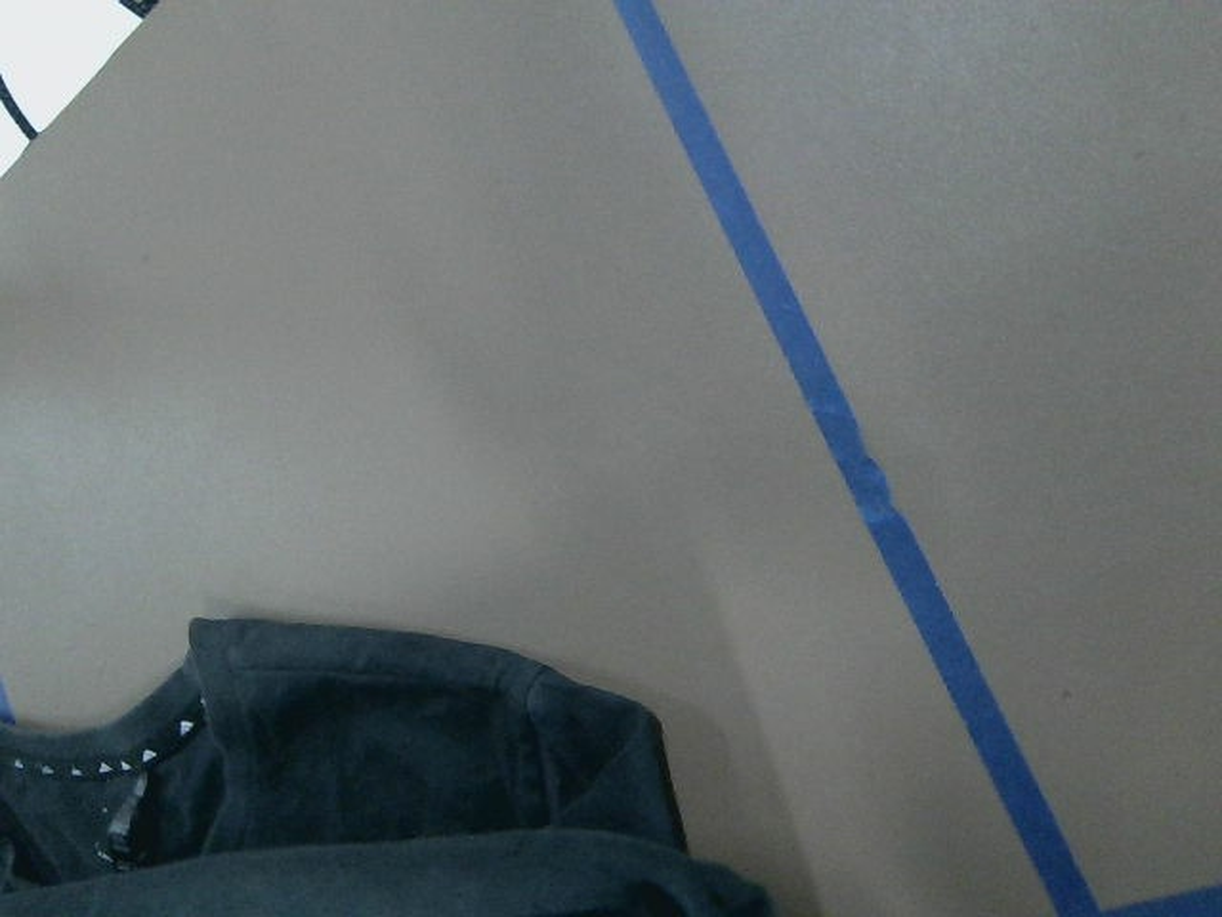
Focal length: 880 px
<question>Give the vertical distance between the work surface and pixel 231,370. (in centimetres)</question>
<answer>0.0 cm</answer>
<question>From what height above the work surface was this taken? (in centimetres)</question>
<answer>24.1 cm</answer>
